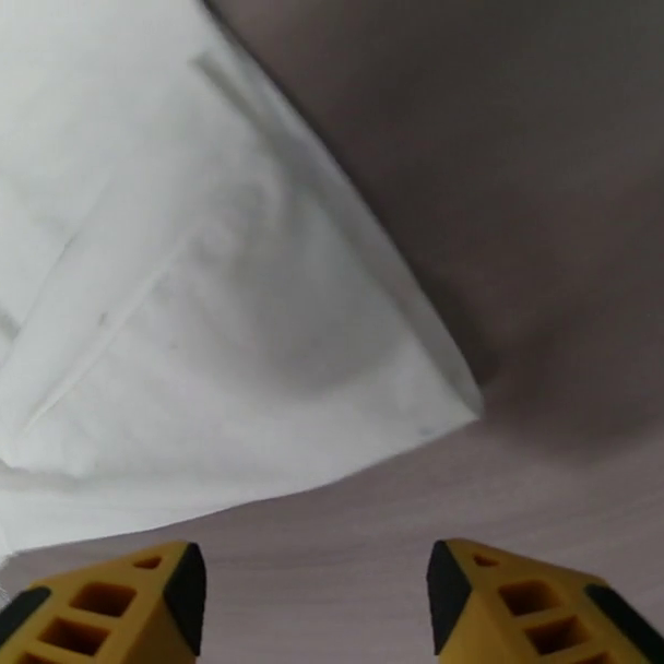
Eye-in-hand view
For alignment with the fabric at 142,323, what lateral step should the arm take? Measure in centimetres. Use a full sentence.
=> Seen from the wrist camera, the fabric at 142,323 is offset from the fingertips by 6.8 centimetres to the left.
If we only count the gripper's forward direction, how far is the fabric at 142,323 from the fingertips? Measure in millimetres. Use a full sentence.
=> Projected onto the approach axis, the distance from the fingertips to the fabric at 142,323 comes to 85 millimetres.
